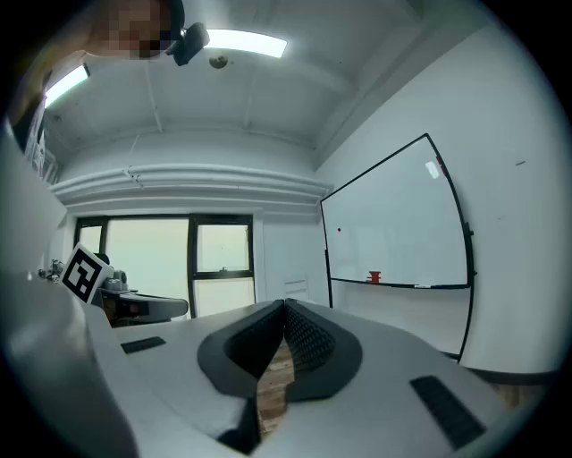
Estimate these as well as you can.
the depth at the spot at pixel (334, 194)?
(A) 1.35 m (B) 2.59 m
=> A
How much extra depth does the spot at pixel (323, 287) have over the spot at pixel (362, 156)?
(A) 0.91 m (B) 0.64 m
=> B
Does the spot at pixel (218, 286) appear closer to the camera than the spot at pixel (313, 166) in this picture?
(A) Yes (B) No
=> A
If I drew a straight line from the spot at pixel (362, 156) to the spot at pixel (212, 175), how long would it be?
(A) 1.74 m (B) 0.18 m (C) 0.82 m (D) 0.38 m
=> A
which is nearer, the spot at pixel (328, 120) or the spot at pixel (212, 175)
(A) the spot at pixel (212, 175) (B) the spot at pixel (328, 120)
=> A
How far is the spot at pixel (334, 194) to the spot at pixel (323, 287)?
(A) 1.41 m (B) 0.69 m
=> A
